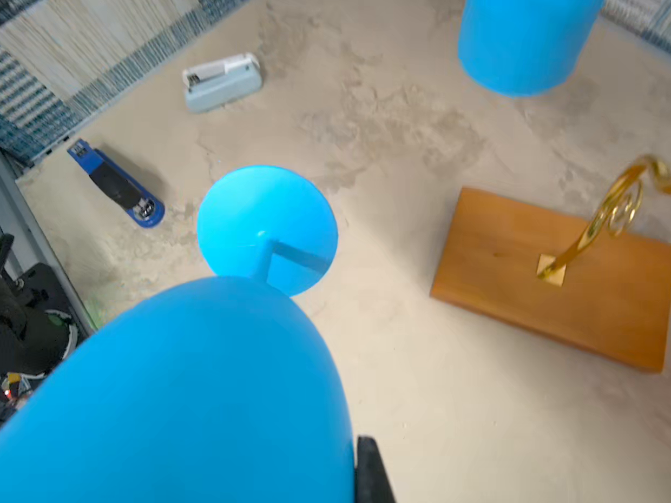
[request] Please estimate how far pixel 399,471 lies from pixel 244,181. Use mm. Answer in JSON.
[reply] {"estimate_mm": 303}
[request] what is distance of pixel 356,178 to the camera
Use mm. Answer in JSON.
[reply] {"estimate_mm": 450}
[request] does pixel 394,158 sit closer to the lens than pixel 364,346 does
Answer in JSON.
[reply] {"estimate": false}
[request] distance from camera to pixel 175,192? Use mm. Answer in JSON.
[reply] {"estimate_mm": 488}
